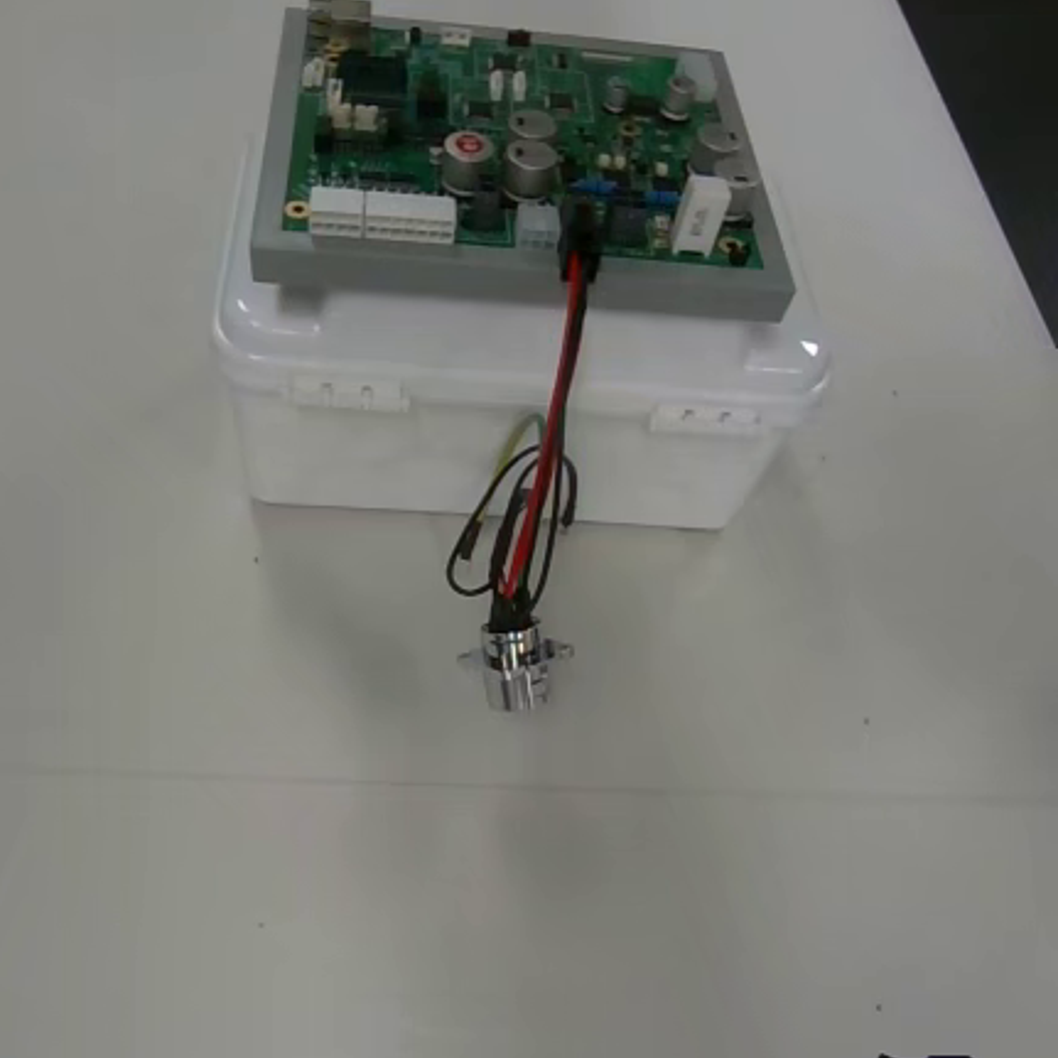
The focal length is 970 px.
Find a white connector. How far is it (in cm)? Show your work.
Position in the image: (327, 212)
Edges: (310, 211), (364, 211)
Apparent span = 364 − 310 = 54 px
Real span ≈ 1.8 cm
Depth = focal length × real span / apparent span = 970 × 1.8 / 54 = 32.3 cm
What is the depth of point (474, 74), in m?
0.383
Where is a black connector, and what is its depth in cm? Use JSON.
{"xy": [578, 224], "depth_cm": 33.1}
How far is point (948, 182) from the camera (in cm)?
65.9
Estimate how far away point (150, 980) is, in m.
0.343
